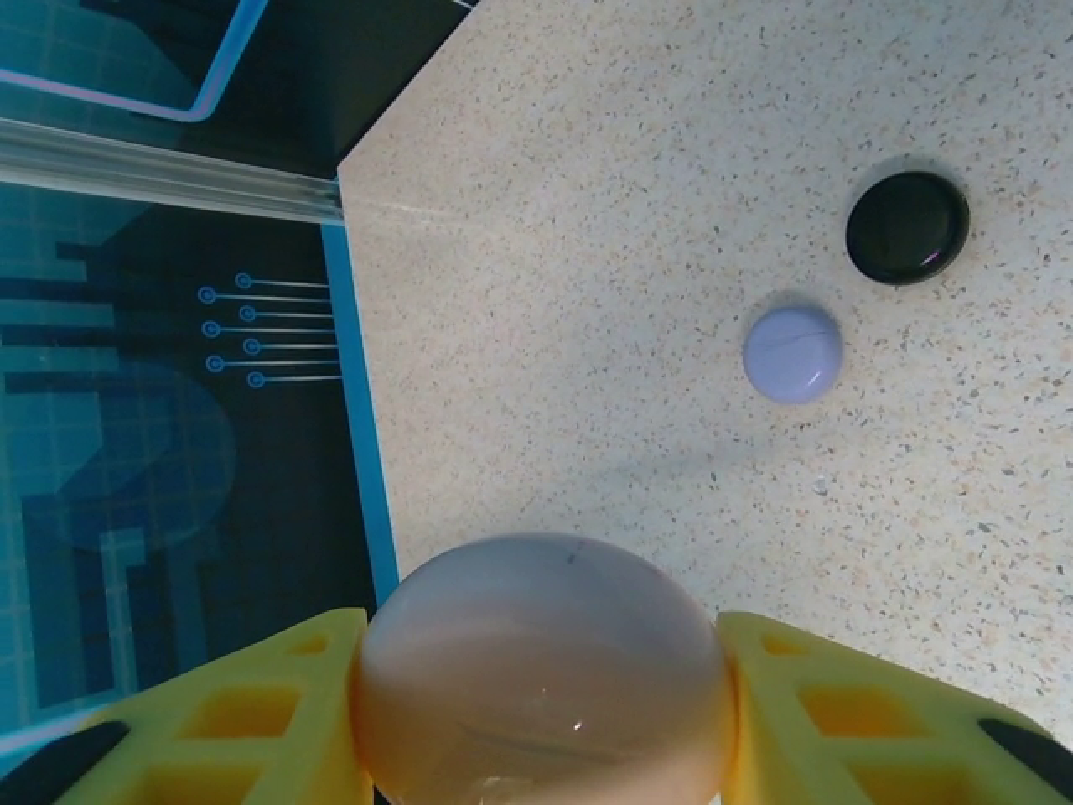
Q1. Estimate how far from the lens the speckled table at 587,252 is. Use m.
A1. about 0.448 m

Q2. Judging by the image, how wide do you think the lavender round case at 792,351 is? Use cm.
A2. about 4.8 cm

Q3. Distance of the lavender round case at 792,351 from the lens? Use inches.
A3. about 12.8 in

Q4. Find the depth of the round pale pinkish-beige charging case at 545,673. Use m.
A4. about 0.077 m

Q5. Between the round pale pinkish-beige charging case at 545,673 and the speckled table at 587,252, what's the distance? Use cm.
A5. about 39.7 cm

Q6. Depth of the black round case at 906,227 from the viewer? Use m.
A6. about 0.283 m

